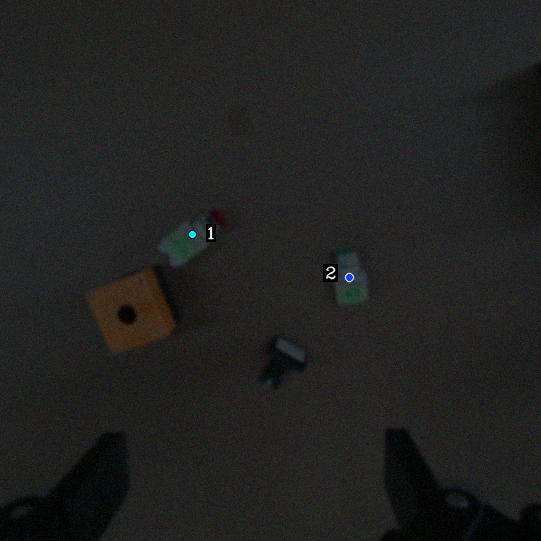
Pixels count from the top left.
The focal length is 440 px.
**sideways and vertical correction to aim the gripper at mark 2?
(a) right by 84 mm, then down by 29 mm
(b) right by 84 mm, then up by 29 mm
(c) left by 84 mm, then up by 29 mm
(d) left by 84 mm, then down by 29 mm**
(b) right by 84 mm, then up by 29 mm

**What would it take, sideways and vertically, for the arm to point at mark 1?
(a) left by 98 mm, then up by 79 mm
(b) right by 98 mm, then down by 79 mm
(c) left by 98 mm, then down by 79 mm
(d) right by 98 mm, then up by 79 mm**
(a) left by 98 mm, then up by 79 mm

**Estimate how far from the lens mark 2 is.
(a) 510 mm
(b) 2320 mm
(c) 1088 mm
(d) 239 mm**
(a) 510 mm

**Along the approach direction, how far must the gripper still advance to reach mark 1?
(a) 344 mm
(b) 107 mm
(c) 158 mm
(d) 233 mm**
(a) 344 mm

